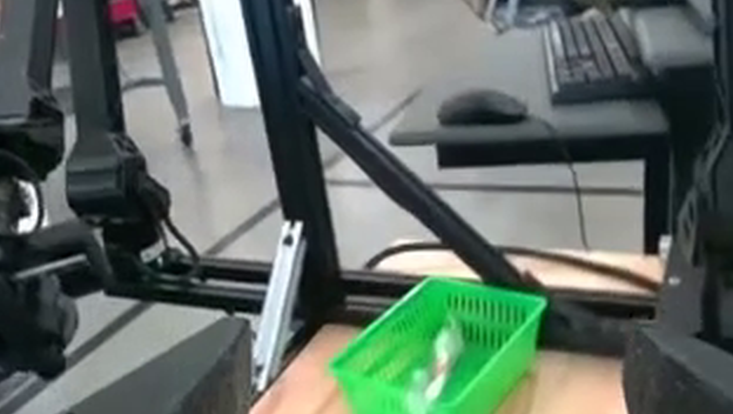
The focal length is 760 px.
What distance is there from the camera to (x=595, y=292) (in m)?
0.675

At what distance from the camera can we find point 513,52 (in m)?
1.295

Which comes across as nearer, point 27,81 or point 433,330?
point 27,81

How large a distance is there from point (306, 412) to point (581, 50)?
786 millimetres

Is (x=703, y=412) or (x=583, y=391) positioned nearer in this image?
(x=703, y=412)

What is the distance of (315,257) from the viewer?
27.90 inches

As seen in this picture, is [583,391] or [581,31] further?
[581,31]

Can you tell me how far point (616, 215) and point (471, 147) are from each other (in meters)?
1.701

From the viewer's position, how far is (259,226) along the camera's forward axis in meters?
3.061

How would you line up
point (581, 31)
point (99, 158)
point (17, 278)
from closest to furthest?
point (17, 278), point (99, 158), point (581, 31)

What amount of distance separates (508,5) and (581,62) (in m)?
2.576

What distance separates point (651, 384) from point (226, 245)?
292.8 cm

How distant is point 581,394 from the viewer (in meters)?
0.581

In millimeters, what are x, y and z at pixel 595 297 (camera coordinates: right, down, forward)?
(199, 79, 663)

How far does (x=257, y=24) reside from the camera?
0.626 meters

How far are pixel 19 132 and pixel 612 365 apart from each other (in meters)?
0.487

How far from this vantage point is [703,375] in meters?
0.085

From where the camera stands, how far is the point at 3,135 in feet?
1.811

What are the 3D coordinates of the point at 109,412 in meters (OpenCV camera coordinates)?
(-0.025, 0.020, 0.073)

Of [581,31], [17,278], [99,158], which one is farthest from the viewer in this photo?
[581,31]

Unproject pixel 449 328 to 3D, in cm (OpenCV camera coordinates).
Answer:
(7.0, 10.2, 64.2)

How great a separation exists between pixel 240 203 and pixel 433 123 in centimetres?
238.5

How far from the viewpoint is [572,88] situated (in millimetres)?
1040
